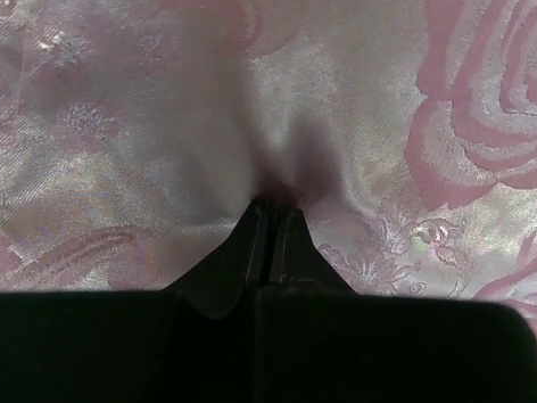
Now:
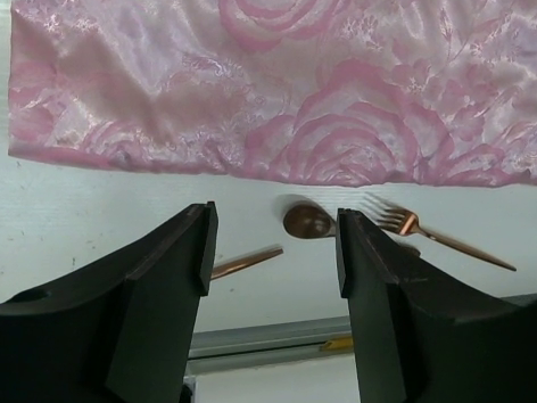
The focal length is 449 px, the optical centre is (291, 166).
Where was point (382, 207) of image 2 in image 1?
hidden
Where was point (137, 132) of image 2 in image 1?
hidden
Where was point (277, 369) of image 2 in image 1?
out of view
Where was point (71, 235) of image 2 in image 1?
out of view
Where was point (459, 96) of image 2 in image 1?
out of view
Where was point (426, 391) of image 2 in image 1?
on the gripper
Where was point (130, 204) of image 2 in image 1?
hidden
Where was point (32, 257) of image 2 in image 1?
out of view
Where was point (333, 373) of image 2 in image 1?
out of view
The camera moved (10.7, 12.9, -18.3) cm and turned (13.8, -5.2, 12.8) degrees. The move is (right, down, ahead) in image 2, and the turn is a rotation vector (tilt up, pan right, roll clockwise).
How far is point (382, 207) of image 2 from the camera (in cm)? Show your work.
In image 1: hidden, so can't triangulate
Estimated depth: about 42.9 cm
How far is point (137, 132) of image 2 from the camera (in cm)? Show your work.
In image 1: hidden, so can't triangulate
Estimated depth: about 32.5 cm
